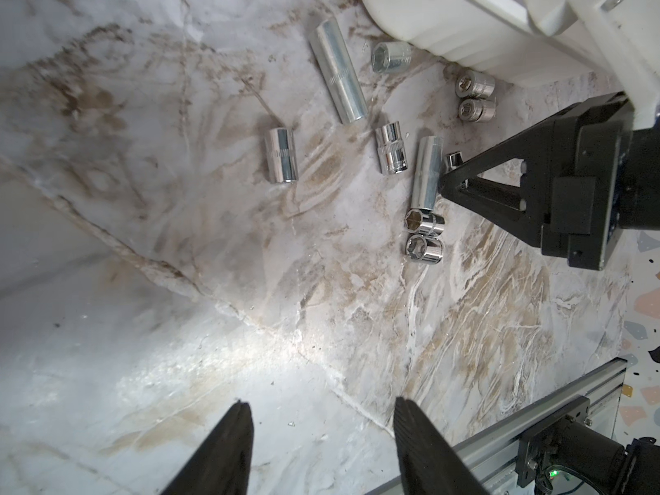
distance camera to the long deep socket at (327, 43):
147 mm
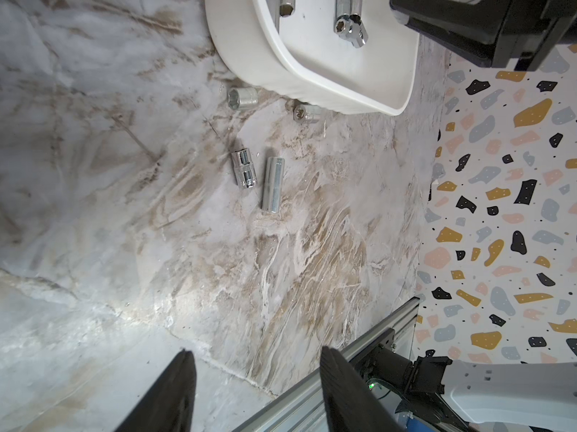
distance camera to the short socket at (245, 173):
198 mm
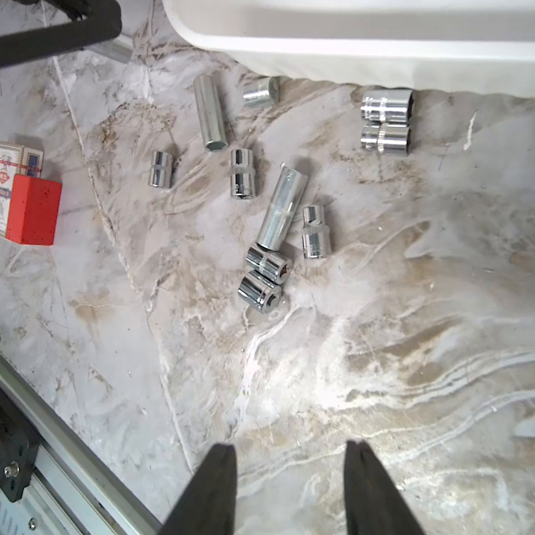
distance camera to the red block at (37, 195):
344 mm
